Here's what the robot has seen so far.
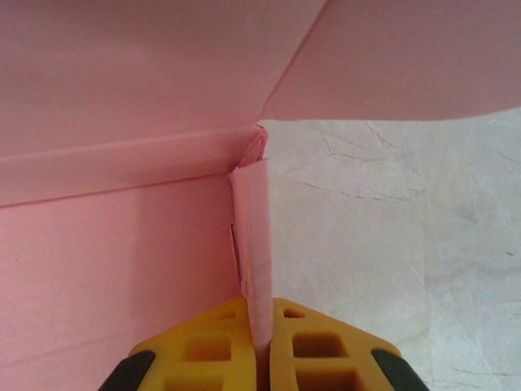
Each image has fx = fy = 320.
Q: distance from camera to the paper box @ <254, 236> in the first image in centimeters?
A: ~7.2 centimeters
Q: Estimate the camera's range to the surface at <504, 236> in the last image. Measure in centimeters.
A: ~14.5 centimeters
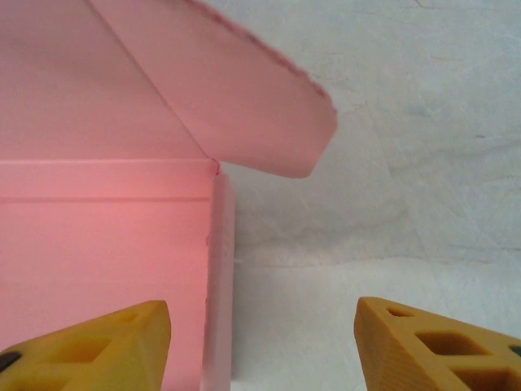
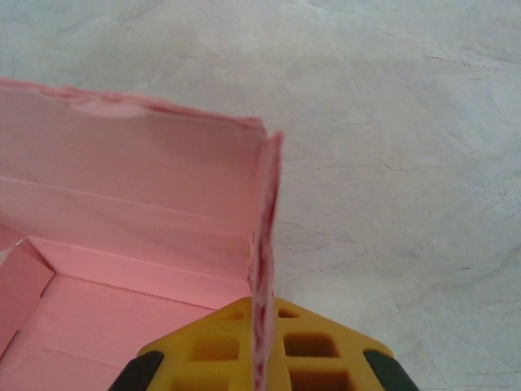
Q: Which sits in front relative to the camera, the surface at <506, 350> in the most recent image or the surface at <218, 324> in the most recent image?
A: the surface at <218, 324> in the most recent image
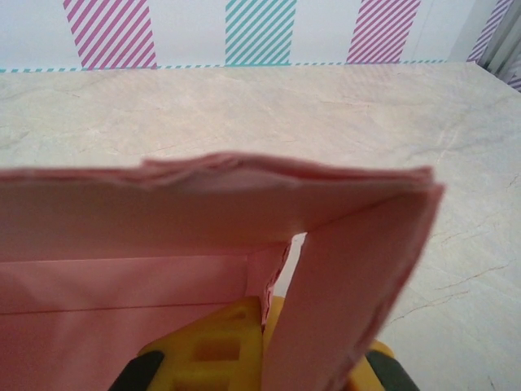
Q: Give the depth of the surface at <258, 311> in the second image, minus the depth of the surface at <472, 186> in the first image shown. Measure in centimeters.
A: 2.2 centimeters
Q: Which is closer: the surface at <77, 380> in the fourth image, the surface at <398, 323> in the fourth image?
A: the surface at <77, 380> in the fourth image
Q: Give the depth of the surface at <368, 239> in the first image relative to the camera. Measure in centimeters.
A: ~12.2 centimeters
